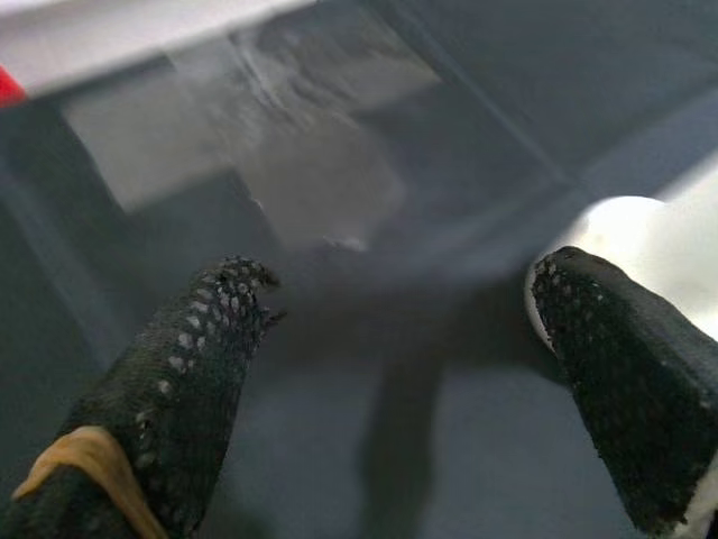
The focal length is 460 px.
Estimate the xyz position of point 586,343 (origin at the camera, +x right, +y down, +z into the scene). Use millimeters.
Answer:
(41, 14, 81)

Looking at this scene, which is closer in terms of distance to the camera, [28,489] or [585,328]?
[28,489]

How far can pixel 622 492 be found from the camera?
0.227ft

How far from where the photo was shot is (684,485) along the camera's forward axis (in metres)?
0.059

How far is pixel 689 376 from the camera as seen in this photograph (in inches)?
2.37

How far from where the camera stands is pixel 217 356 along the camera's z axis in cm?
7.2

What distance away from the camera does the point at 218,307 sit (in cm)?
8.0

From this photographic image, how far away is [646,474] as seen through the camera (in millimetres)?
64

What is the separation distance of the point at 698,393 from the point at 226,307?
0.073 m

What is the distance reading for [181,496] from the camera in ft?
0.202

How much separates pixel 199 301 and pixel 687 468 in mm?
75

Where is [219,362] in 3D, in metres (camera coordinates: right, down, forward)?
(-0.022, 0.015, 0.072)

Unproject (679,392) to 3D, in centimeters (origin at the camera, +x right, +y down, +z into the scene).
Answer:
(4.3, 1.7, 6.0)

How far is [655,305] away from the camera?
70 millimetres

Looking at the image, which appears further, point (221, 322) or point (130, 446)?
point (221, 322)

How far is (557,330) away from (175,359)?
3.11 inches

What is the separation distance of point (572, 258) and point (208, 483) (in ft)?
0.246

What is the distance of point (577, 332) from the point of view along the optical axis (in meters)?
0.087

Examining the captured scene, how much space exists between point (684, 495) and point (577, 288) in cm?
3.5

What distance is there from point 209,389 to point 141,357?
1.1 cm
